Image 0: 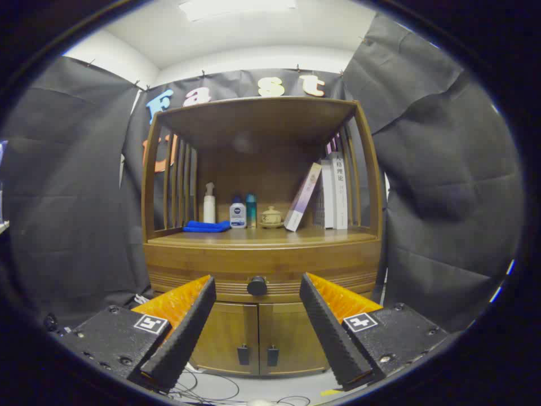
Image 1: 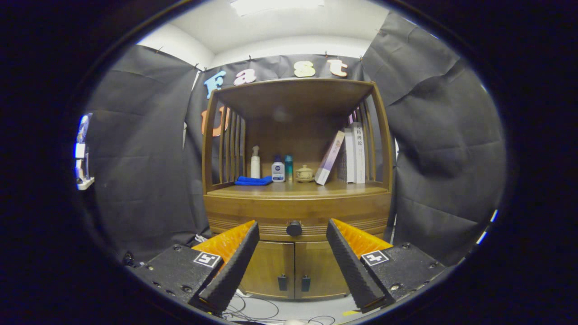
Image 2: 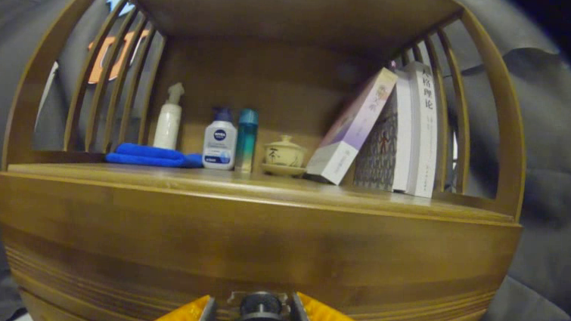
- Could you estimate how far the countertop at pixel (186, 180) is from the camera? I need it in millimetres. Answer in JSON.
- {"estimate_mm": 144}
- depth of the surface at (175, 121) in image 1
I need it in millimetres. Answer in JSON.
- {"estimate_mm": 859}
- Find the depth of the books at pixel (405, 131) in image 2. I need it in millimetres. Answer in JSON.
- {"estimate_mm": 360}
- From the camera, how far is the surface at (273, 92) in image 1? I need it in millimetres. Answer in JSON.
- {"estimate_mm": 456}
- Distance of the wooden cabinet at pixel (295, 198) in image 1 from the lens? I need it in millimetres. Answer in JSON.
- {"estimate_mm": 360}
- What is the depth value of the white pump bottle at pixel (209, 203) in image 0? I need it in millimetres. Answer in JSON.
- {"estimate_mm": 657}
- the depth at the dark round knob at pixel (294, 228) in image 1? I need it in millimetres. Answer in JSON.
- {"estimate_mm": 317}
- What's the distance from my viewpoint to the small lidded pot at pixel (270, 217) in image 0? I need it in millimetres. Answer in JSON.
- {"estimate_mm": 622}
